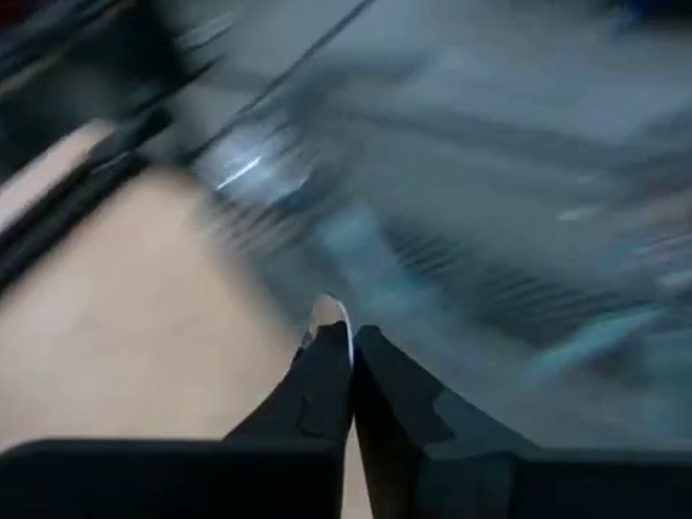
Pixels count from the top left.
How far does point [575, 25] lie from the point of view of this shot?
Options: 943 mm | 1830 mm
1830 mm
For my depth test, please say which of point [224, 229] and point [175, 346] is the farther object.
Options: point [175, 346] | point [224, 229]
point [224, 229]
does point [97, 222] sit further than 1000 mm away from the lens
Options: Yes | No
No
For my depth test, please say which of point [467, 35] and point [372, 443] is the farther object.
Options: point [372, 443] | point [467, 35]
point [467, 35]
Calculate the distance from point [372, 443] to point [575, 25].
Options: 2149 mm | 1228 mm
2149 mm
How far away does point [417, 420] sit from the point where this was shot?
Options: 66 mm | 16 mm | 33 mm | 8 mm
66 mm
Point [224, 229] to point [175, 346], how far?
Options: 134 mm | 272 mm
134 mm
